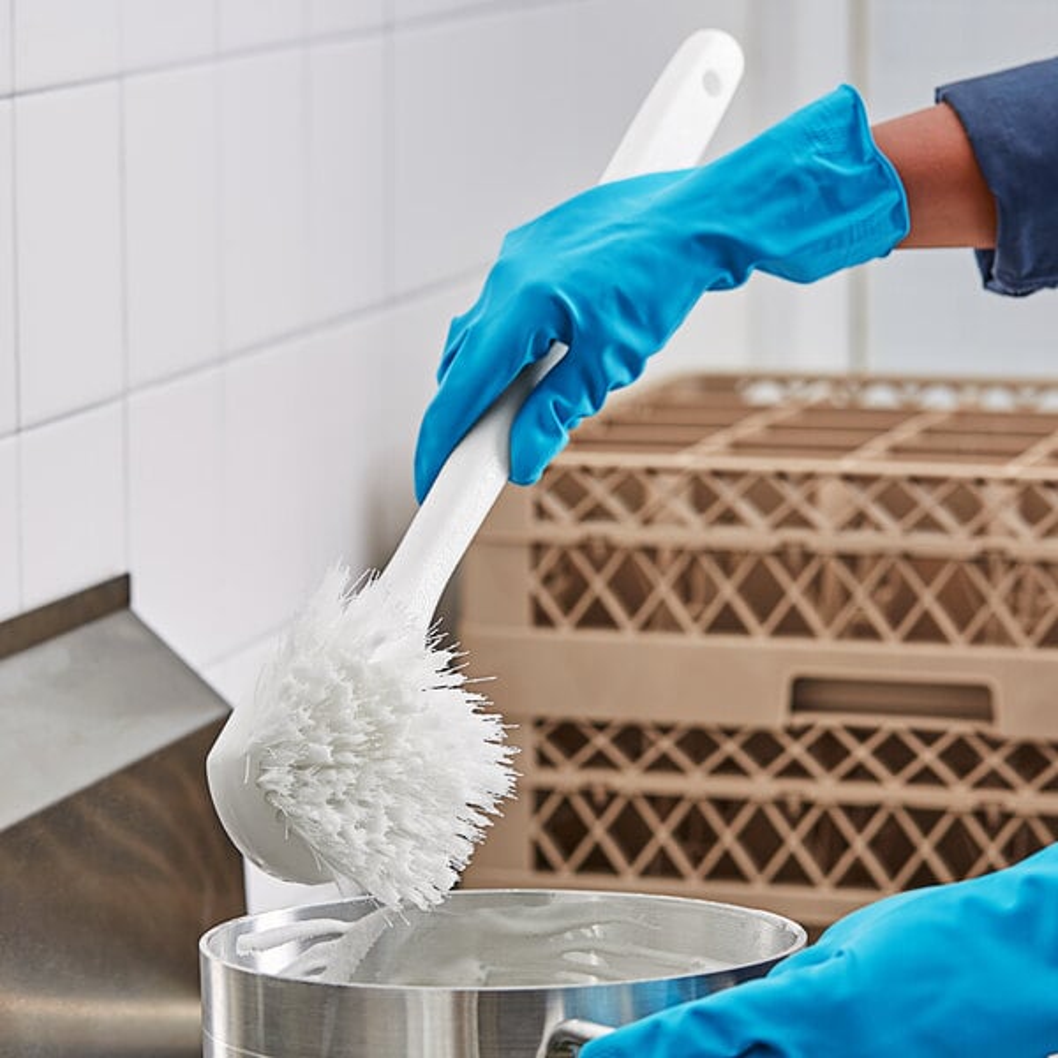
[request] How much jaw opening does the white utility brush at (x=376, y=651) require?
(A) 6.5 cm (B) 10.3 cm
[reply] (B)
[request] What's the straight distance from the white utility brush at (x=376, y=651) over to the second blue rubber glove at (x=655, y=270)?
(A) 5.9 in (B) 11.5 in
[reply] (B)
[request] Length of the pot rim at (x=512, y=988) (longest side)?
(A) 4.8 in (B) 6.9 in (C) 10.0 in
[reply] (C)
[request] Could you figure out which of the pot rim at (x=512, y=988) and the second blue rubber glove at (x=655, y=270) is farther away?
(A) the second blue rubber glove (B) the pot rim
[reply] (A)
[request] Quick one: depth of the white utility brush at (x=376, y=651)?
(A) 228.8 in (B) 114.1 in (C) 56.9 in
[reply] (C)
